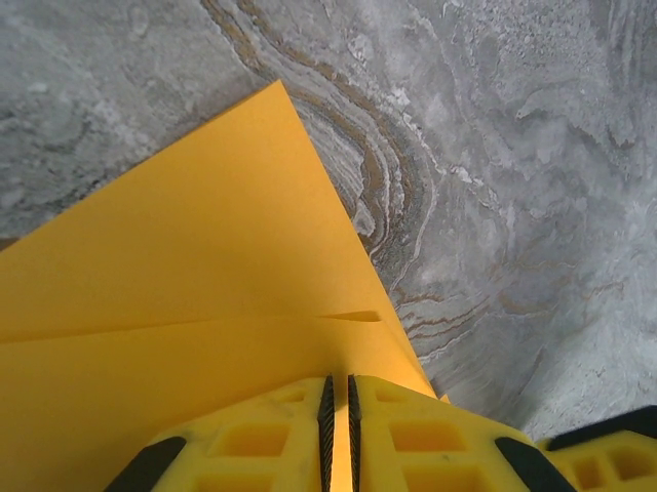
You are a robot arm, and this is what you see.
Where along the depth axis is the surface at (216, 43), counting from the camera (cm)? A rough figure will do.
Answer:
Looks like 7 centimetres.
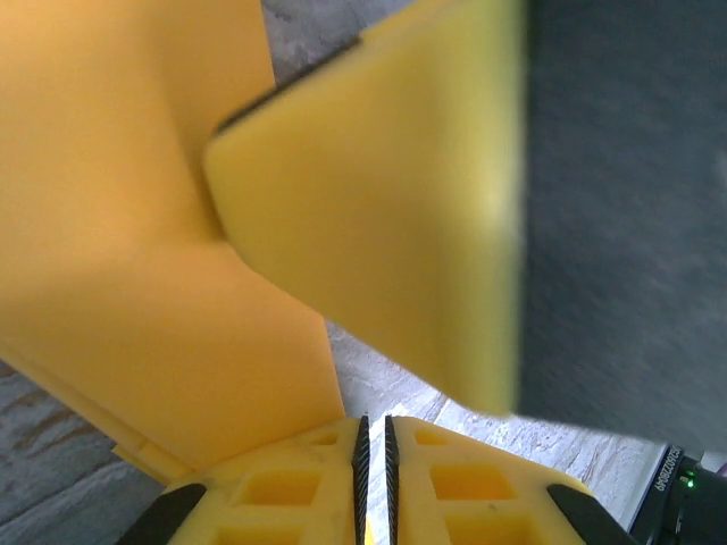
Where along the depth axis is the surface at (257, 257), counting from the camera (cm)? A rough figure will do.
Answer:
Looks like 5 centimetres.
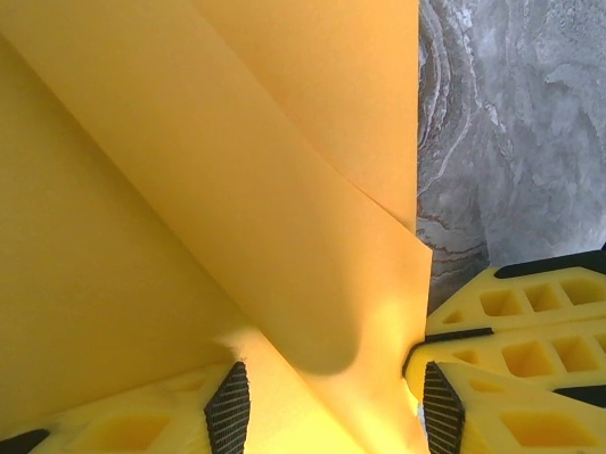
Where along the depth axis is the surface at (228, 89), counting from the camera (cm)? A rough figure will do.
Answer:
Looks like 7 centimetres.
